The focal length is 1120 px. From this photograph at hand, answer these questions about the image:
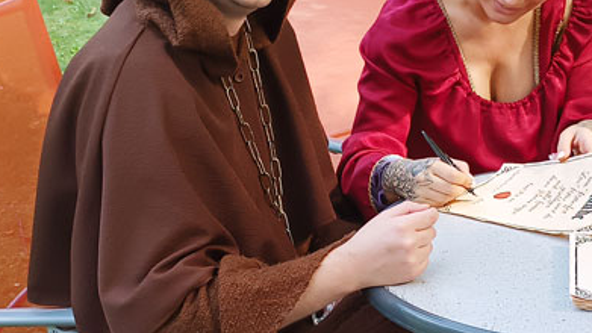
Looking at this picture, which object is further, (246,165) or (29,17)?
(29,17)

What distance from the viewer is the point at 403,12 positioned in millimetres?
2609

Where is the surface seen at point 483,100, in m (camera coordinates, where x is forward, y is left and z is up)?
(2.62, -0.44, 0.16)

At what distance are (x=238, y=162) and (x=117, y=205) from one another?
1.04ft

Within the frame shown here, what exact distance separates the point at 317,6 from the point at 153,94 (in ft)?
5.70

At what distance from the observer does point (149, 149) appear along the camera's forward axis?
6.35 ft

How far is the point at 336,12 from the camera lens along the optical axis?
3.66m

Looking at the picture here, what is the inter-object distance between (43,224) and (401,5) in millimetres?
990

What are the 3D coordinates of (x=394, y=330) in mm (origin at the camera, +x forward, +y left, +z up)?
(2087, -184, -307)

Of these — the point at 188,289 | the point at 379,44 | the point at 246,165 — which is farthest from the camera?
the point at 379,44

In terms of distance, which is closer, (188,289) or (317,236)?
(188,289)

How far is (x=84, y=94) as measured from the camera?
2.05 m

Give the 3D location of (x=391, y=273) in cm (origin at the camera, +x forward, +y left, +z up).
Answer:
(187, -16, -18)

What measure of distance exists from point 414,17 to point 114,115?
2.94 feet

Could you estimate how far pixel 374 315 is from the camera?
6.98 feet

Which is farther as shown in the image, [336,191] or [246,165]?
[336,191]

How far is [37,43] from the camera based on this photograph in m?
2.63

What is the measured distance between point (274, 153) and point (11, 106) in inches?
22.9

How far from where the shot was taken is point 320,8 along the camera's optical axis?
364cm

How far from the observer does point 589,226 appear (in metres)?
1.99

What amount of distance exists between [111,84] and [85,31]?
5255 millimetres

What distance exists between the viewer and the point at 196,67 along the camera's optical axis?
2100 millimetres

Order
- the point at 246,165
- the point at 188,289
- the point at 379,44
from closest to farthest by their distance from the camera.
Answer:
the point at 188,289
the point at 246,165
the point at 379,44
